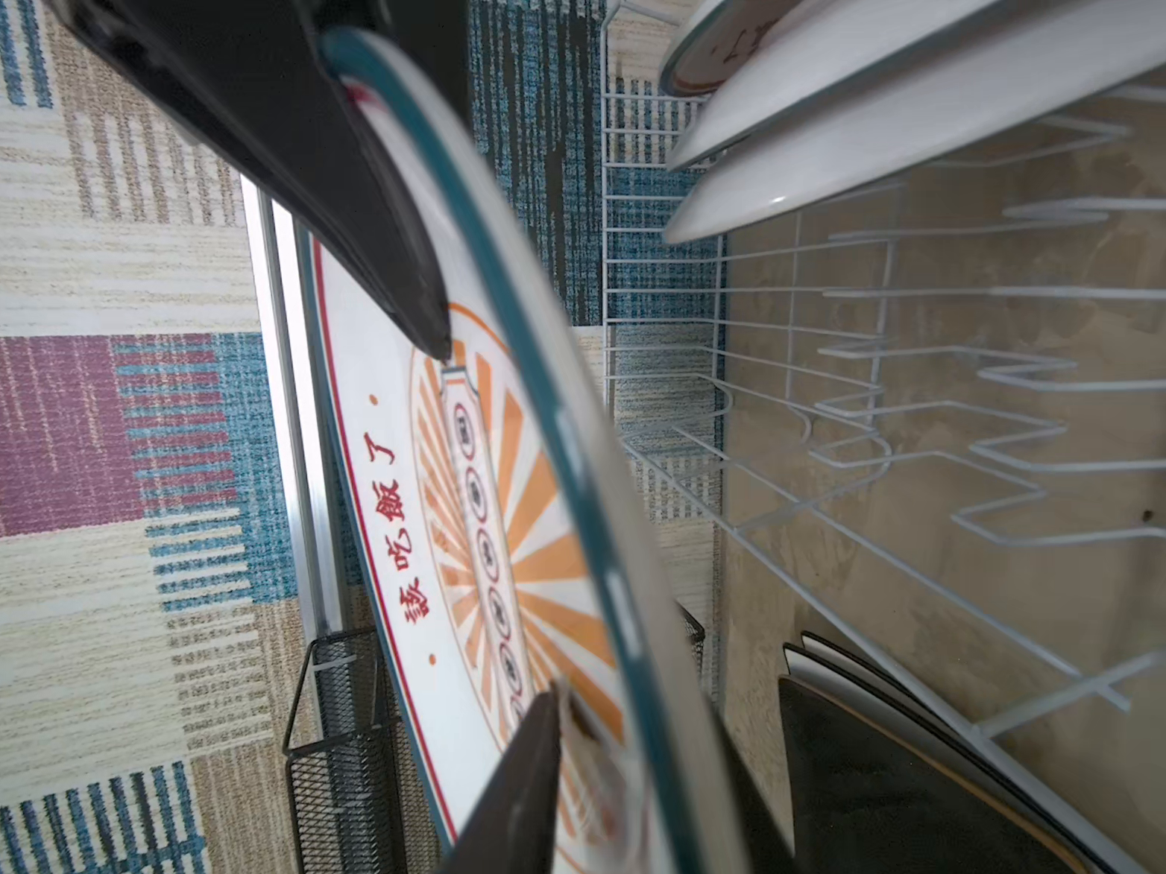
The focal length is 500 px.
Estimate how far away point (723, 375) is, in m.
0.514
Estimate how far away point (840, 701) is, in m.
0.325
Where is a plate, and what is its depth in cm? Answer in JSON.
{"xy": [1044, 57], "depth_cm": 9.3}
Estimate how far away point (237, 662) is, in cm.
43.4
